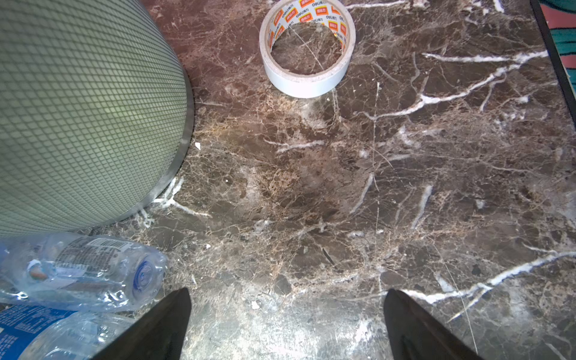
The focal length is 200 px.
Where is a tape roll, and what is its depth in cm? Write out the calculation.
Position in the image: (328, 13)
Edge pixels: (259, 49), (353, 49)
Size in pixels = 353 - 259 = 94 px
Physical size ≈ 8.8 cm
Distance from the camera = focal length × physical size / size in pixels = 200 × 8.8 / 94 = 18.7 cm
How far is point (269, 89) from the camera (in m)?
0.21
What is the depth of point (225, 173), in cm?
20.4
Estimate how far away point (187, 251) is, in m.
0.20
